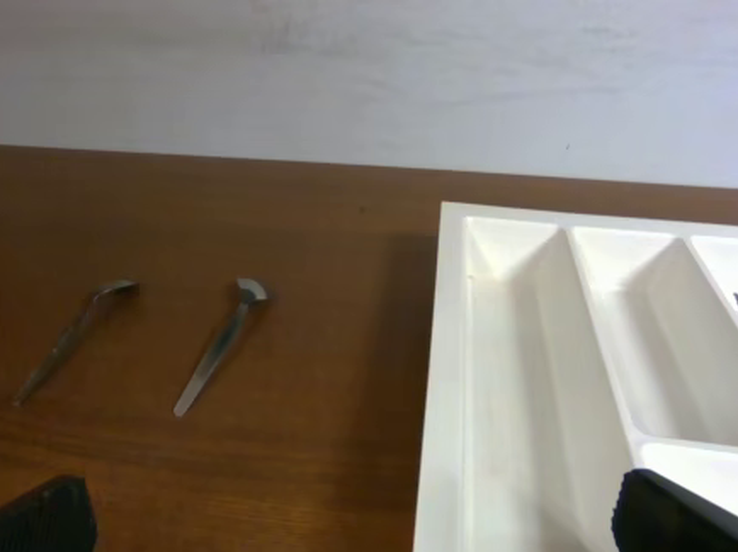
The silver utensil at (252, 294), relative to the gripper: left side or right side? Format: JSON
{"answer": "left"}

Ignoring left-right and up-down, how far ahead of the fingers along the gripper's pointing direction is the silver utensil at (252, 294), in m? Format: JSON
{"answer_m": 0.303}

